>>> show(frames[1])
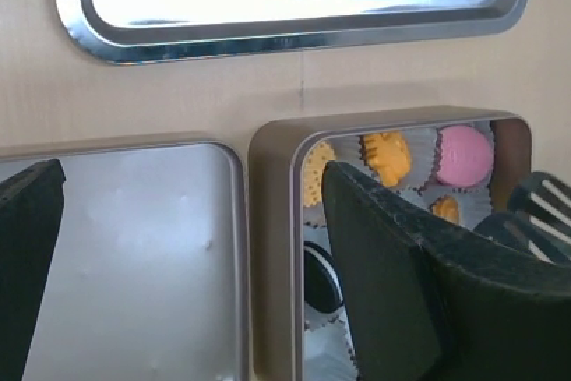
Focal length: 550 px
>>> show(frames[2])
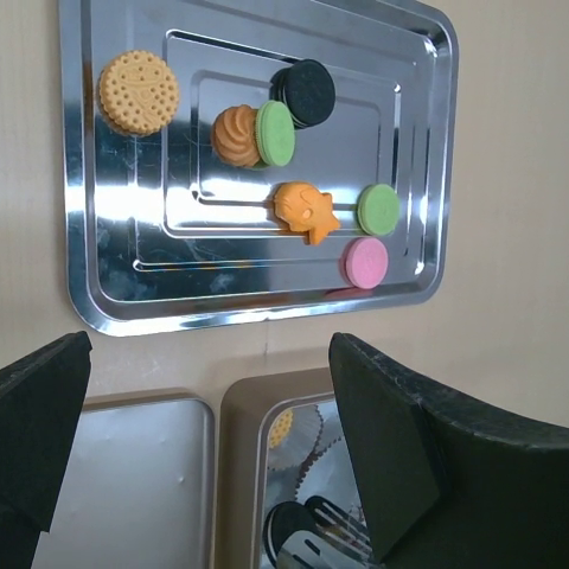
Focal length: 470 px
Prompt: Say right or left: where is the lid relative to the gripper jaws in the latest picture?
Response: left

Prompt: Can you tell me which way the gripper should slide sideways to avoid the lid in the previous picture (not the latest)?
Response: right

